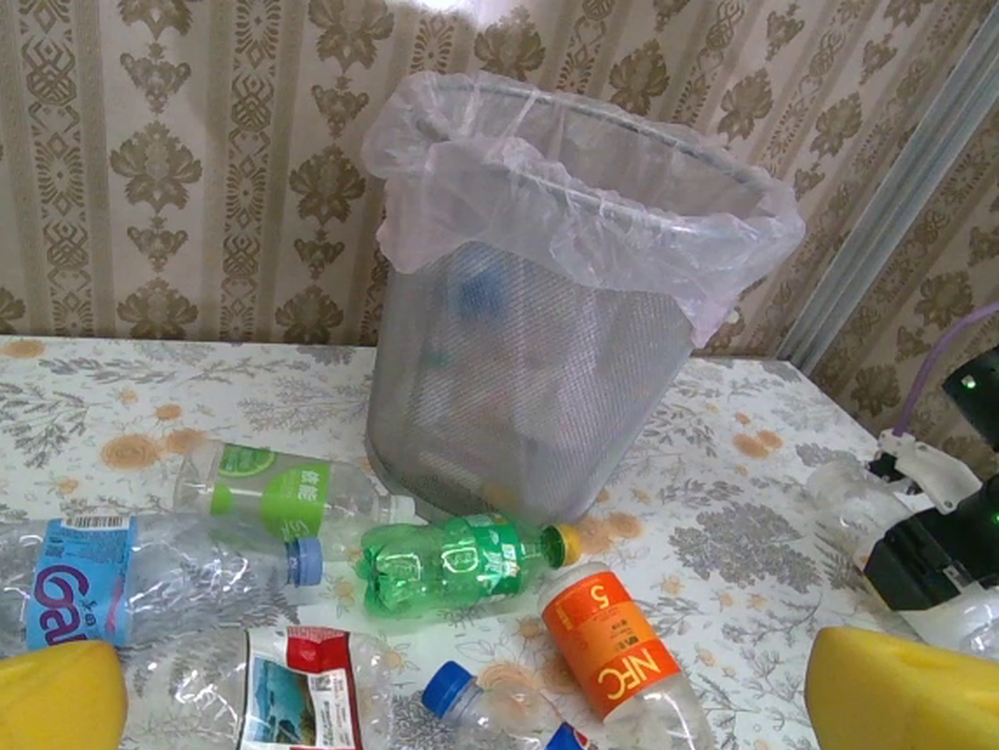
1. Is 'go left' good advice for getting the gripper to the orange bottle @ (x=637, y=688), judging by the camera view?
No
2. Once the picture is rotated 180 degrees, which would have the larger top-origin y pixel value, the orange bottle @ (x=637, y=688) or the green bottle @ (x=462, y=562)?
The green bottle
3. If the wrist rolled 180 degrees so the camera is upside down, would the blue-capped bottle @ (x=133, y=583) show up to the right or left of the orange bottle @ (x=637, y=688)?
Right
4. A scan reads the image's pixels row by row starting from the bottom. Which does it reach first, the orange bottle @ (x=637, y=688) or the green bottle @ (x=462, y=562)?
The orange bottle
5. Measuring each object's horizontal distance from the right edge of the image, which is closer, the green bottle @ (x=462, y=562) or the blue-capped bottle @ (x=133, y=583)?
The green bottle
